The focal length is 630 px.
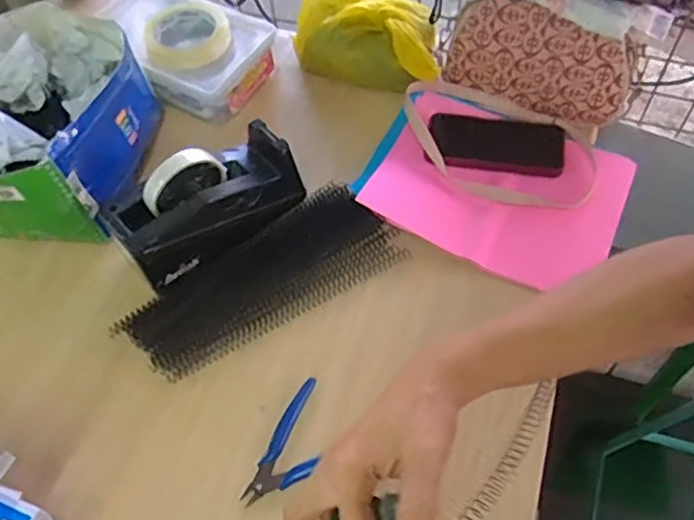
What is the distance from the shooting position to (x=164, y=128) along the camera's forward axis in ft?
2.808

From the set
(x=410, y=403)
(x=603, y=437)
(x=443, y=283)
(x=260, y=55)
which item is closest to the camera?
(x=410, y=403)

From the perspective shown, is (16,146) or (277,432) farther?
(16,146)

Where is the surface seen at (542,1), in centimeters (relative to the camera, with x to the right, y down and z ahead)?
(22.2, -29.2, 69.6)

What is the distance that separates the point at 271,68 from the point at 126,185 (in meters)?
0.255

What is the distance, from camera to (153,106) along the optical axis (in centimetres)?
81.9

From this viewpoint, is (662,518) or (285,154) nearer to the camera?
(285,154)

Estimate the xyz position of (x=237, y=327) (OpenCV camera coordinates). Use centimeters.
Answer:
(-11.4, 7.0, 67.3)

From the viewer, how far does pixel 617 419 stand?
4.462 feet

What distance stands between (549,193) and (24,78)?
24.56 inches

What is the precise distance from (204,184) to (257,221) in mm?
81

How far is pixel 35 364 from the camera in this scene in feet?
2.171

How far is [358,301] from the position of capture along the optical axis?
677 mm

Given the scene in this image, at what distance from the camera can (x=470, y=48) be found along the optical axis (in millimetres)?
765

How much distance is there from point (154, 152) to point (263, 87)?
169 millimetres

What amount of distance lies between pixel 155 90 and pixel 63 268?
0.273 m

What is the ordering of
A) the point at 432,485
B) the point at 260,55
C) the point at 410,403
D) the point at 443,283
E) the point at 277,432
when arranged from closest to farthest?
the point at 432,485
the point at 410,403
the point at 277,432
the point at 443,283
the point at 260,55

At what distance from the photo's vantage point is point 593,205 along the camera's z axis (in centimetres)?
74.2

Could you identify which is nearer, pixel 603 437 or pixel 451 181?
pixel 451 181

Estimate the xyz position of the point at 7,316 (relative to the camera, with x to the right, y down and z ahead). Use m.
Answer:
(-0.357, 0.059, 0.695)

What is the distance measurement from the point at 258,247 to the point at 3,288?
0.902ft

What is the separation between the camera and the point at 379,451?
35.3 cm

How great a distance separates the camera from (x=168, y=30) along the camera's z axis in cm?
89.0
